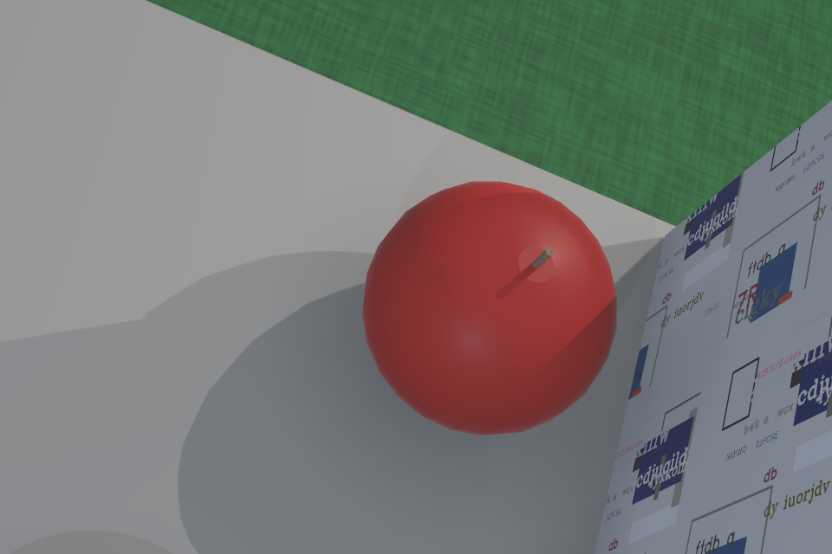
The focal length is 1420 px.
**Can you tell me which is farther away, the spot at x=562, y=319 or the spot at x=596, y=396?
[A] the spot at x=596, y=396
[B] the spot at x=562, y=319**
A

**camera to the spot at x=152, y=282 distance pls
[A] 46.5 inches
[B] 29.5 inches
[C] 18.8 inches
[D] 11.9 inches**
C

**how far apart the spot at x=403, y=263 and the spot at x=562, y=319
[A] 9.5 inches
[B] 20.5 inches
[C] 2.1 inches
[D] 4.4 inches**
C

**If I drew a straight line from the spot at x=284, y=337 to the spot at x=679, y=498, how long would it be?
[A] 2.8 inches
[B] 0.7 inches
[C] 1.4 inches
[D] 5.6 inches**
D

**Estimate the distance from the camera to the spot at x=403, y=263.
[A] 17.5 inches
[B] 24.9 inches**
A

